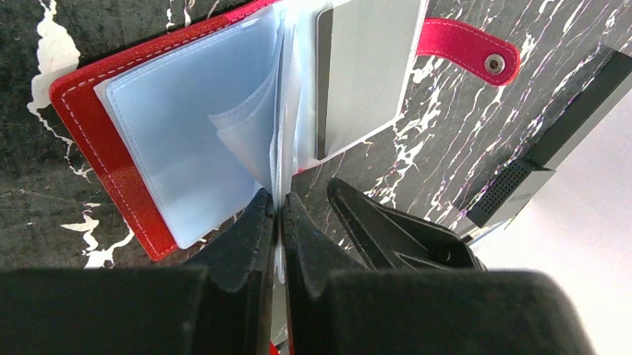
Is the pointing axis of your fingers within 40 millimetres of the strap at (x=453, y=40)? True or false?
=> False.
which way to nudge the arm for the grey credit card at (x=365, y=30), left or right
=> right
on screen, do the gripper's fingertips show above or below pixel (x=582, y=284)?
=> Above.
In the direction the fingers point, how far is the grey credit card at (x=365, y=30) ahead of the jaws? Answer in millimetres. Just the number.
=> 60
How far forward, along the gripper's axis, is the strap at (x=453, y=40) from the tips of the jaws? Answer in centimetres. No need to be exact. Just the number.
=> 8
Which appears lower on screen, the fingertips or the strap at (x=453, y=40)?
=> The fingertips.
